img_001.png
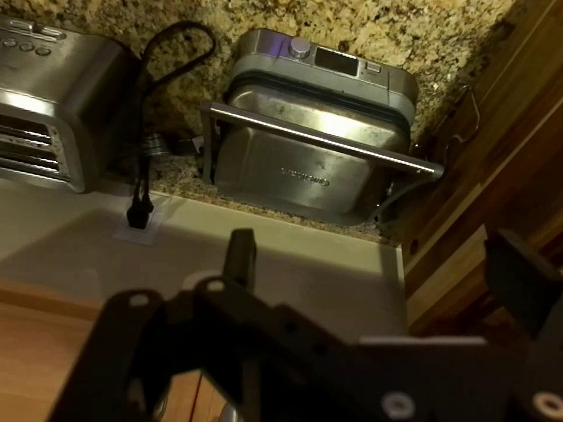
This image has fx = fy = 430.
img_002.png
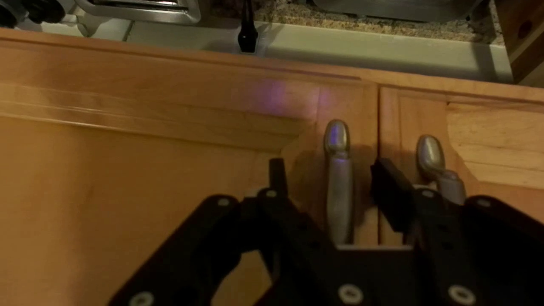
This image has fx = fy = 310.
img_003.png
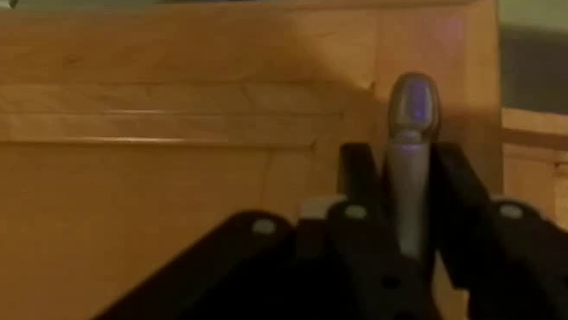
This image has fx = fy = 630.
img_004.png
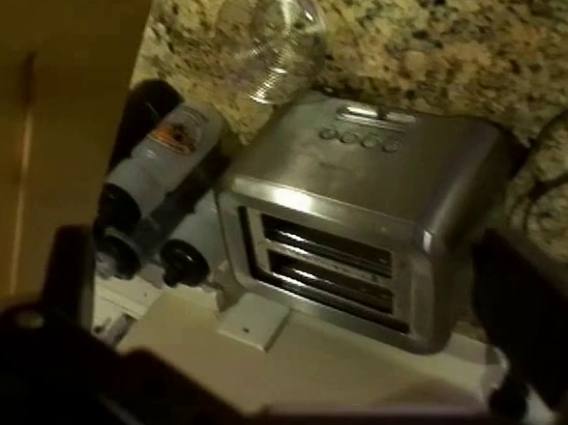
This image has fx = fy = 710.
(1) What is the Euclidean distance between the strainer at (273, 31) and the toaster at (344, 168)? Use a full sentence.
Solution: As the crow flies, the strainer at (273, 31) to the toaster at (344, 168) is 20.6 cm.
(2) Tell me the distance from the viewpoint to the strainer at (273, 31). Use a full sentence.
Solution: The distance from the camera to the strainer at (273, 31) is 85.1 cm.
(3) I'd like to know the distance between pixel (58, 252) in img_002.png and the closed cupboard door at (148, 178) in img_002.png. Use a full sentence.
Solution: The direct distance between pixel (58, 252) in img_002.png and the closed cupboard door at (148, 178) in img_002.png works out to 6.1 cm.
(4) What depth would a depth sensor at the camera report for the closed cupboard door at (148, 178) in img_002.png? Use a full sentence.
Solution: The closed cupboard door at (148, 178) in img_002.png lies at roughly 18.6 cm from the camera.
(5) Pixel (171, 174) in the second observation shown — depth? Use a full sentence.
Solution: Measured from the camera, pixel (171, 174) in the second observation shown is 18.7 cm away.
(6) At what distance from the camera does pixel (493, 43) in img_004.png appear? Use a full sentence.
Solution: The depth of pixel (493, 43) in img_004.png is 74.6 cm.
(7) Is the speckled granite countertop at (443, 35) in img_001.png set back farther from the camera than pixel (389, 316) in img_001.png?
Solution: No.
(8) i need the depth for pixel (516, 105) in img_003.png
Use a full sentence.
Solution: Pixel (516, 105) in img_003.png is at a depth of 68.3 cm.
